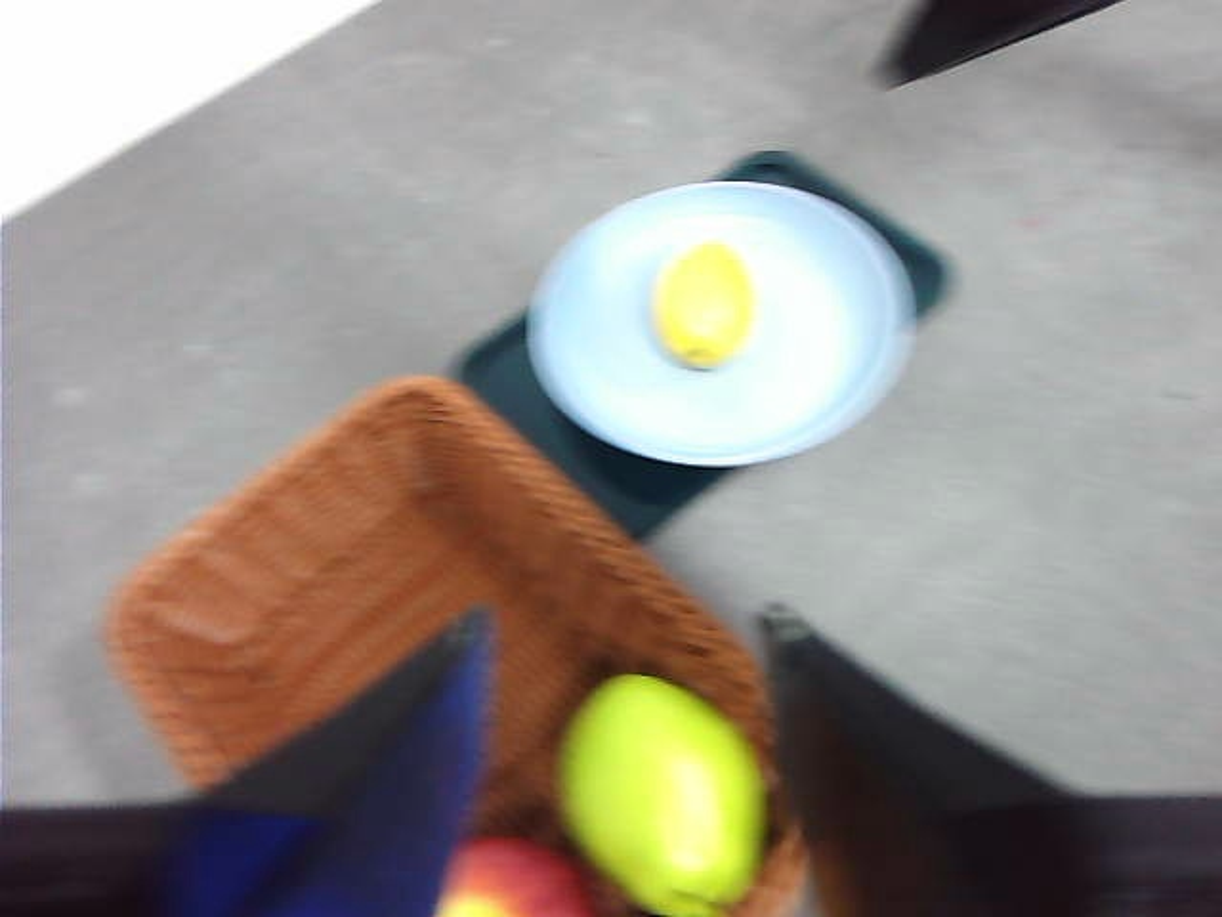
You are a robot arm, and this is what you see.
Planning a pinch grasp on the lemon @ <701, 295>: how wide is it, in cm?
roughly 6 centimetres
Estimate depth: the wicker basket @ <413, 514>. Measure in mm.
roughly 467 millimetres
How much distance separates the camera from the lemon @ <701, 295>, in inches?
roughly 18 inches
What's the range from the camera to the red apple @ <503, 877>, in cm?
roughly 31 centimetres
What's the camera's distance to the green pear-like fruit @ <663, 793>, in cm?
roughly 31 centimetres
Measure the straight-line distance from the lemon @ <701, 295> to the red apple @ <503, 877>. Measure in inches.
roughly 12 inches
